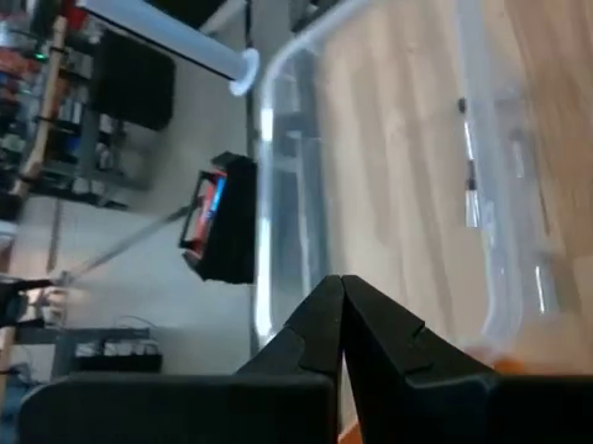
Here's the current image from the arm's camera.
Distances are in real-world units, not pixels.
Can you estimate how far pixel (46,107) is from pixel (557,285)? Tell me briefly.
About 3.62m.
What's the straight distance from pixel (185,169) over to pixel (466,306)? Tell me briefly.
Straight line: 2.79m.
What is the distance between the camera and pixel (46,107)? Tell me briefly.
Roughly 3.09m.
